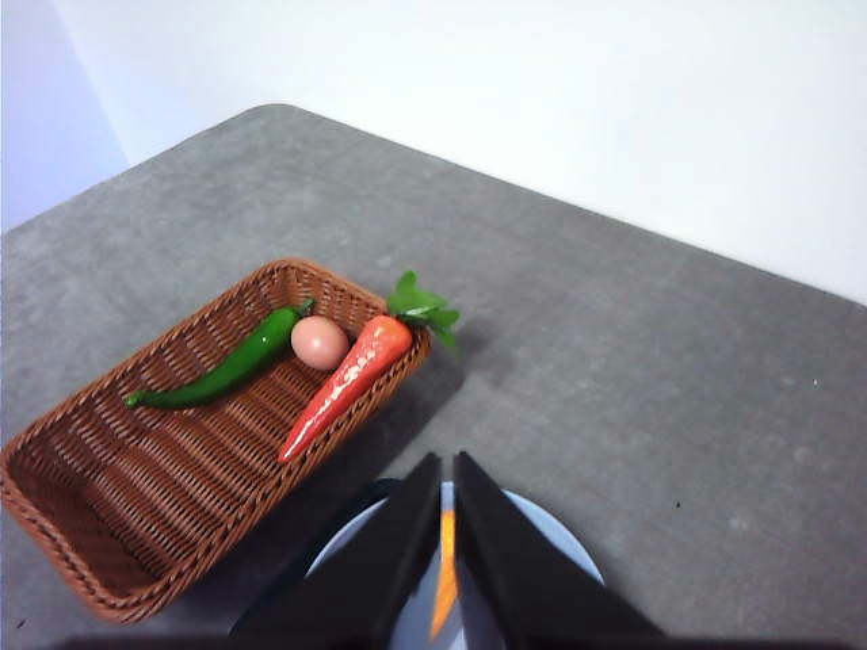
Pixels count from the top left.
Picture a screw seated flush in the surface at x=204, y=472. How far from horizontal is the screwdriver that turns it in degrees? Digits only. 89
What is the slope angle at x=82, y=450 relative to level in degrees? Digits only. 68
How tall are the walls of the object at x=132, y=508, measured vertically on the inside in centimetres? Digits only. 5
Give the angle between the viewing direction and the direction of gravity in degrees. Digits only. 46
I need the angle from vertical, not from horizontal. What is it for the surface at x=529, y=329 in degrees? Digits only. 90
